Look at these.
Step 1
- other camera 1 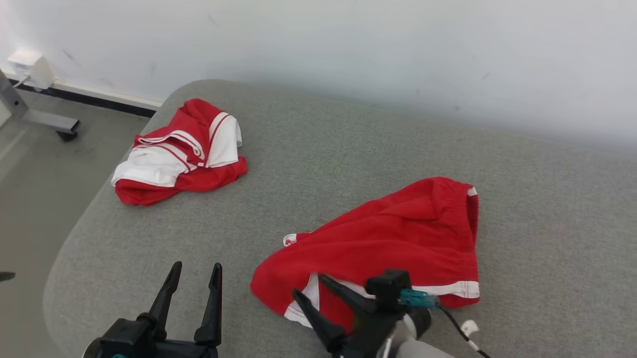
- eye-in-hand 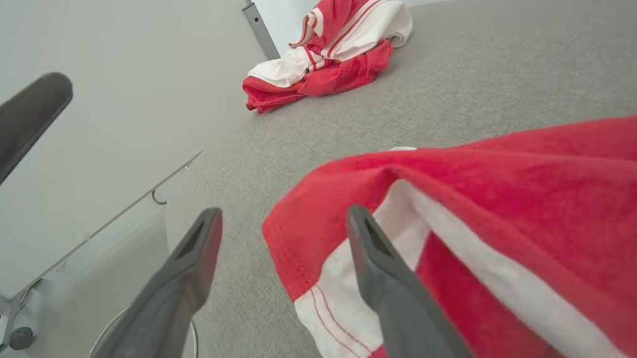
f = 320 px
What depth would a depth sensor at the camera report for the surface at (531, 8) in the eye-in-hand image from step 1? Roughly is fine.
approximately 12 inches
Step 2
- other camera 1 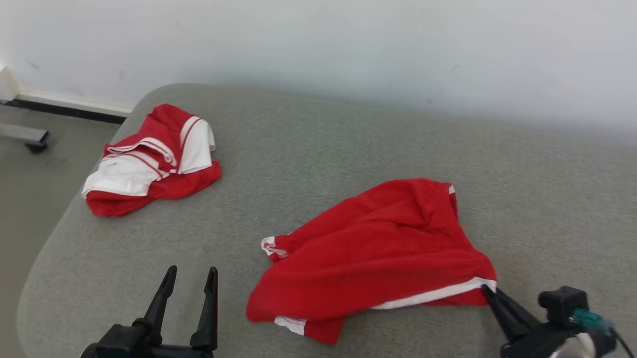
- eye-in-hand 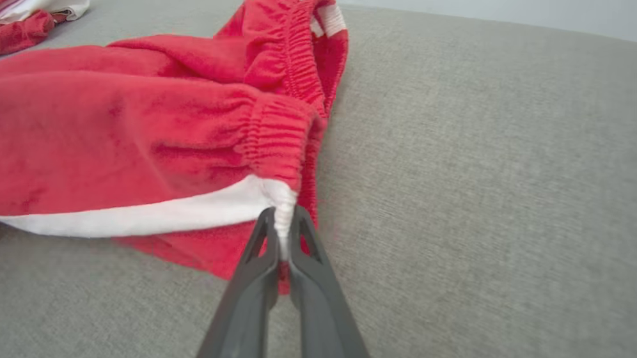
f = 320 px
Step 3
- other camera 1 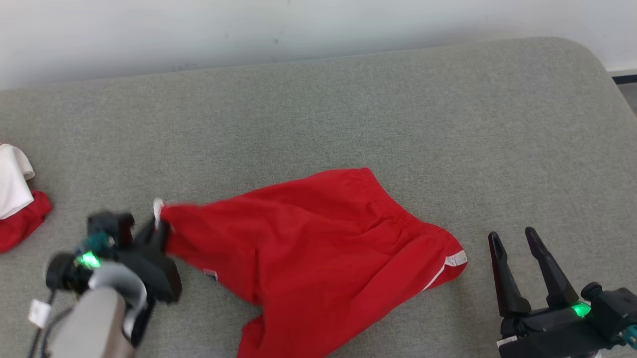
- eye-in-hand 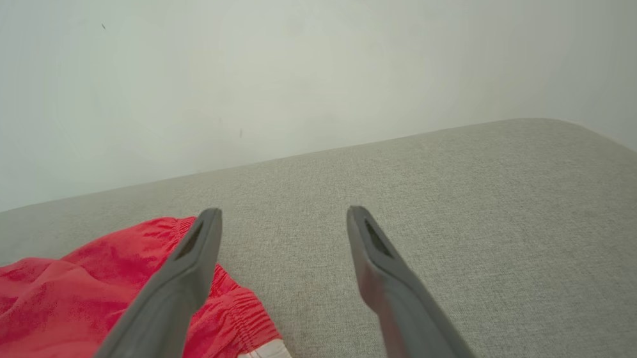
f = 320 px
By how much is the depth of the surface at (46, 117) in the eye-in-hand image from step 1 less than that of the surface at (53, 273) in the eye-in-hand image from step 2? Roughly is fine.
1 inch
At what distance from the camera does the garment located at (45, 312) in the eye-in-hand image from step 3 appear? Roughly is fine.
approximately 8 inches
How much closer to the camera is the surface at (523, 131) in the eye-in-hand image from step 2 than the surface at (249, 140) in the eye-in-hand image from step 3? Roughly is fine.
18 inches
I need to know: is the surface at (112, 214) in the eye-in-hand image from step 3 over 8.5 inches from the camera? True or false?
true
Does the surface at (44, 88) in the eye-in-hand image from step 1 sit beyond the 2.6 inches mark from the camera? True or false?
true
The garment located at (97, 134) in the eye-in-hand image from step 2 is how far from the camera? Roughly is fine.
approximately 5 inches
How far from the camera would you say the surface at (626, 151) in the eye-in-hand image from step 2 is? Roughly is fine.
approximately 6 inches
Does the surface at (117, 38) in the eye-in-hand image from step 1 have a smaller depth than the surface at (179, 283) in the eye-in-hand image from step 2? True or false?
false
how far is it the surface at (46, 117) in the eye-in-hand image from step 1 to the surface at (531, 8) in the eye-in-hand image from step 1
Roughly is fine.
approximately 14 inches
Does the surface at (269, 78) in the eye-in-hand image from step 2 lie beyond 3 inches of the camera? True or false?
true
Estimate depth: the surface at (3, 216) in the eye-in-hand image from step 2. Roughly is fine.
approximately 6 inches
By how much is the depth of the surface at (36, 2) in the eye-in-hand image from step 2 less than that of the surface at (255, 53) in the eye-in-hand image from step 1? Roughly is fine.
30 inches
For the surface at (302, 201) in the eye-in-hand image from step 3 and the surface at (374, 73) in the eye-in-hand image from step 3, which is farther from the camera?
the surface at (374, 73) in the eye-in-hand image from step 3
